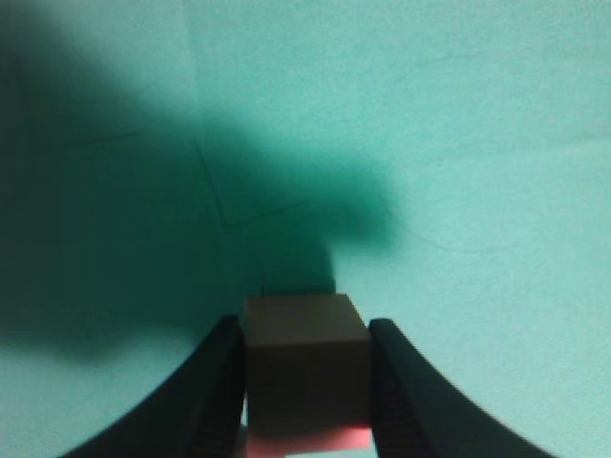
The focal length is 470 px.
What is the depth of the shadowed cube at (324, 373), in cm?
10.2
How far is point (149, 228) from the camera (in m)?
0.14
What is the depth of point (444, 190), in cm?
14.3
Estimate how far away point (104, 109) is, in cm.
13.4
